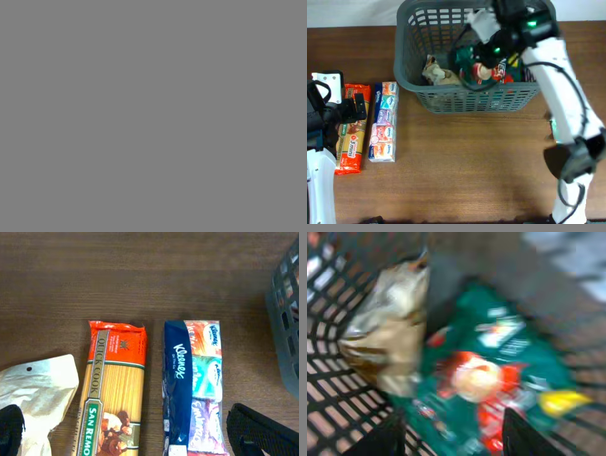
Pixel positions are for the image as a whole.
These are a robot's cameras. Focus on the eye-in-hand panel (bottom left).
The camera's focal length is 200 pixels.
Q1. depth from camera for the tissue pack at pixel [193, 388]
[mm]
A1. 236 mm

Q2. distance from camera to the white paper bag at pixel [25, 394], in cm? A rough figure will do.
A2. 26 cm

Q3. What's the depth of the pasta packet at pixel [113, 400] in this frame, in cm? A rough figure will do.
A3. 26 cm

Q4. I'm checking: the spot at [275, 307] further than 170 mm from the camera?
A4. yes

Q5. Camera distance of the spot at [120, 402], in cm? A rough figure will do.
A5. 26 cm

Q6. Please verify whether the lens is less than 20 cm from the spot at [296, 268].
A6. no

